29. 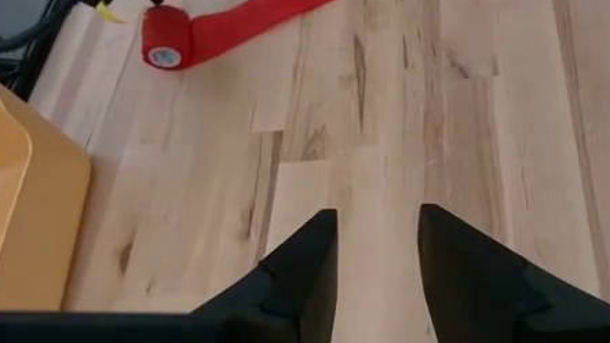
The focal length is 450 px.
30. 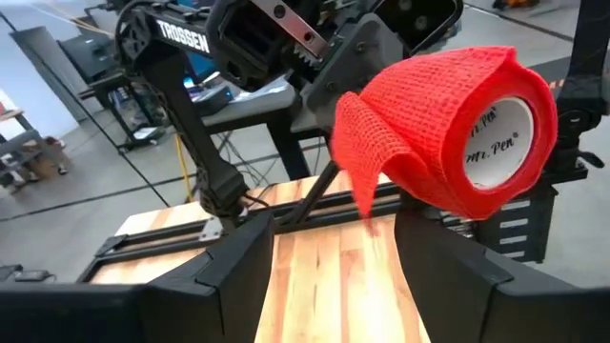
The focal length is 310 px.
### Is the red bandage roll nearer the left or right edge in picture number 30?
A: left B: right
B

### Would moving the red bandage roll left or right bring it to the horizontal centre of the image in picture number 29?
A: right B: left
A

